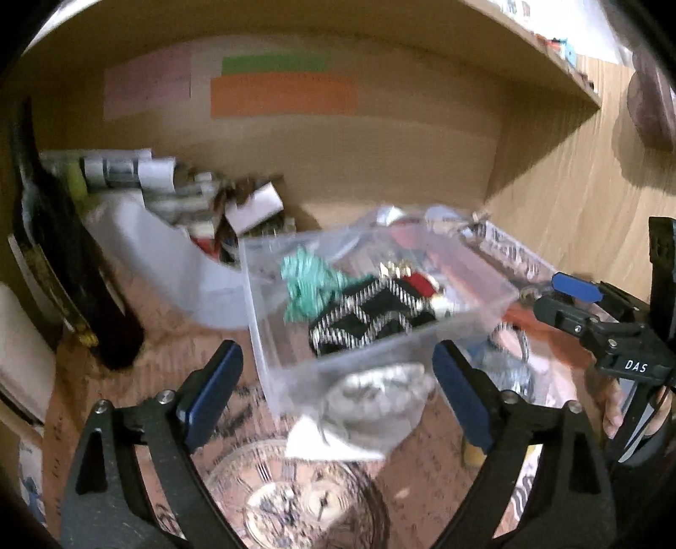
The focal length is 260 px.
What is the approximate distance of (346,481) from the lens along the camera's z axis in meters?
0.145

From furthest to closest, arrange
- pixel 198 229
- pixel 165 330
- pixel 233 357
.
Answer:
pixel 198 229, pixel 165 330, pixel 233 357

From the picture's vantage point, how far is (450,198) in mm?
471

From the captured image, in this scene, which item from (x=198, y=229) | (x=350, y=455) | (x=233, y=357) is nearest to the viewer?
(x=233, y=357)

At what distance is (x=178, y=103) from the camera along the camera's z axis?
24.7cm

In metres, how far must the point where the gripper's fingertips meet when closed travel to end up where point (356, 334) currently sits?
0.075

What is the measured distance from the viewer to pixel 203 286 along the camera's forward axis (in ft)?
0.910

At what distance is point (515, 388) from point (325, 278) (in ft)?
0.702

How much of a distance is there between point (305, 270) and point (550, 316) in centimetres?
22.2

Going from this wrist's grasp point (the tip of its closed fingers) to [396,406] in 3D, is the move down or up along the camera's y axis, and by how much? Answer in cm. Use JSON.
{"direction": "down", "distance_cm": 6.0}

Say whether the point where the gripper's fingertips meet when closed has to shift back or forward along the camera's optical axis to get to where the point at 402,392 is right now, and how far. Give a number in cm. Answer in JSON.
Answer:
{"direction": "forward", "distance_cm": 4.5}

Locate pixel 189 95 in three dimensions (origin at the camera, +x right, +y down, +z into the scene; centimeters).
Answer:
(-20.0, -24.0, 24.6)

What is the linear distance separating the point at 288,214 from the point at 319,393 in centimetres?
30.0

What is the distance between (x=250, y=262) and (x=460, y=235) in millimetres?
432

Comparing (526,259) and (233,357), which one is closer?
(233,357)

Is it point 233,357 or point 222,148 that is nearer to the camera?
point 233,357

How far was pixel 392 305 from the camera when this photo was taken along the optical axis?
0.833 ft

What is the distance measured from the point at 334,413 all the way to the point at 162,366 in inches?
7.02

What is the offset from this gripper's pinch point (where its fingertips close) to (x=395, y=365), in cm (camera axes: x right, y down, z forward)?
(4.7, 4.0, 6.8)

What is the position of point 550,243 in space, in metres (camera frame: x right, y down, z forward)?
(0.373, -0.053, 0.342)

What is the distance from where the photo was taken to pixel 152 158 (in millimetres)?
187

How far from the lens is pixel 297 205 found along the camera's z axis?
1.313 feet

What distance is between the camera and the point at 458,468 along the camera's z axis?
5.82 inches

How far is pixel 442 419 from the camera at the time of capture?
188 millimetres

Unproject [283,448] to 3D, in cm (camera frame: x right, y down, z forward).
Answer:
(-4.2, 13.6, 16.5)

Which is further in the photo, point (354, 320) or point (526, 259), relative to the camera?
point (526, 259)

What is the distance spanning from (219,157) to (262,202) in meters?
0.106
